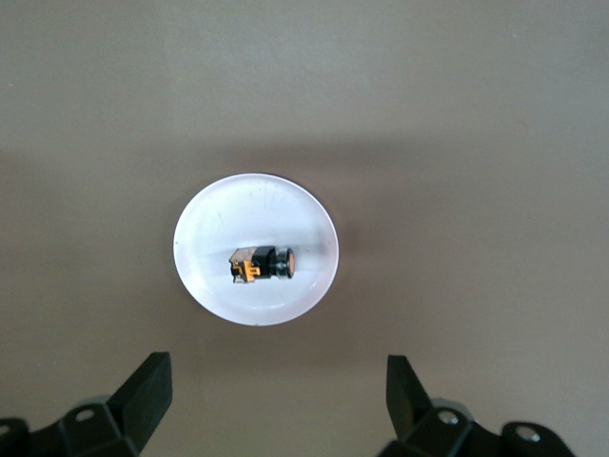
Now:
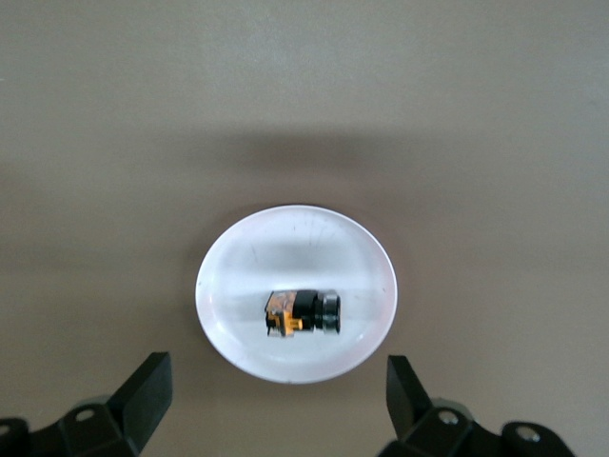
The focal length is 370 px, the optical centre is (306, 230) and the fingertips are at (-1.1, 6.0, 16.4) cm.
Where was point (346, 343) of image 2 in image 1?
[302, 290]
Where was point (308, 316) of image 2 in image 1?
[264, 264]
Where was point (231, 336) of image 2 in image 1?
[206, 288]
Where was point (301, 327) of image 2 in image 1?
[259, 274]
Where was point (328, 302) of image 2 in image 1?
[280, 253]
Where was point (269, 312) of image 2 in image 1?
[233, 263]
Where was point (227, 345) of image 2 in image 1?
[204, 296]
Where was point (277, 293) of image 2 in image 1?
[241, 249]
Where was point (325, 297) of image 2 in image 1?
[278, 249]
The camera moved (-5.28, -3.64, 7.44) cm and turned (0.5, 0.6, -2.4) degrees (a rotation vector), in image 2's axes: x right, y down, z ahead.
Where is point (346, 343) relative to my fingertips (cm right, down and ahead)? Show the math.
Same point in image 1: (302, 290)
Lens distortion: small
With the camera's turn undone = (302, 290) rotated by (-0.5, -0.6, 2.4) degrees = (296, 293)
Disparity in x = 296 - 346 = -50 px
Pixels from centre = 296 - 306 = -10 px
Depth = (focal length * move right - pixels from centre * move ahead) / disparity = (370 * (-5.28) - (-10) * 7.44) / (-50) = (-1953.6 - (-74.4)) / (-50) = -1879.2 / (-50) = 37.6 cm
Right of the camera = (x - centre x) * depth / focal length = (346 - 306) * 37.6 / 370 = 4.1 cm
Down from the camera = (y - centre y) * depth / focal length = (343 - 230) * 37.6 / 370 = 11.5 cm
From the fingertips = (right, down, depth) - fingertips = (4.1, 11.5, 37.6) - (-1.1, 6.0, 16.4) = (5.2, 5.5, 21.2) cm
Is that point where the fingertips would close? no
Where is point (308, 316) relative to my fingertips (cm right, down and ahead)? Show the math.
Same point in image 1: (264, 264)
Lens distortion: small
With the camera's turn undone = (264, 264) rotated by (-0.5, -0.6, 2.4) degrees = (259, 265)
Disparity in y = 265 - 316 = -51 px
Pixels from centre = 265 - 230 = 35 px
Depth = (focal length * move down - pixels from centre * move ahead) / disparity = (370 * (-3.64) - 35 * 7.44) / (-51) = (-1346.8 - 260.4) / (-51) = -1607.2 / (-51) = 31.5 cm
Right of the camera = (x - centre x) * depth / focal length = (308 - 306) * 31.5 / 370 = 0.2 cm
Down from the camera = (y - centre y) * depth / focal length = (316 - 230) * 31.5 / 370 = 7.3 cm
From the fingertips = (right, down, depth) - fingertips = (0.2, 7.3, 31.5) - (-1.1, 6.0, 16.4) = (1.3, 1.3, 15.1) cm
Is that point where the fingertips would close? no
